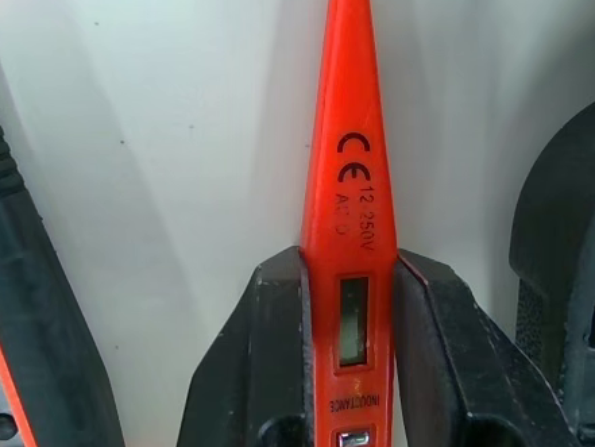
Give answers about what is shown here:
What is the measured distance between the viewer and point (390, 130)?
0.098m

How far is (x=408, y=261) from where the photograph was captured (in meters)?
0.092

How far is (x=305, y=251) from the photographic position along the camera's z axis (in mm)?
92

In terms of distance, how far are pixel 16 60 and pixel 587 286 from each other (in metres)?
0.096

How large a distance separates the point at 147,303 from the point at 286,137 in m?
0.041

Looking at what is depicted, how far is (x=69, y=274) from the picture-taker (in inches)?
3.82

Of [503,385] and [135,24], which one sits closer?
[503,385]

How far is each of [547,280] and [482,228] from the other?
2.2cm

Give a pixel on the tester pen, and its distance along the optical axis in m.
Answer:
(348,264), 0.090 m

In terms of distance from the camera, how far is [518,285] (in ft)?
0.360

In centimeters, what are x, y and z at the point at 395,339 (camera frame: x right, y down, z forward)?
(1.7, 2.0, 9.2)

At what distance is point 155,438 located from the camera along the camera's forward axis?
0.107 m

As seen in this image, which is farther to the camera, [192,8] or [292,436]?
[192,8]

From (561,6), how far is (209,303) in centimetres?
8.5

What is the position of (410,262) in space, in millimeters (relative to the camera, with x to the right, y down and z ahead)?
(20, 7, 92)

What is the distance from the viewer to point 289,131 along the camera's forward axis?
0.316 ft

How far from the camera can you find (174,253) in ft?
0.325
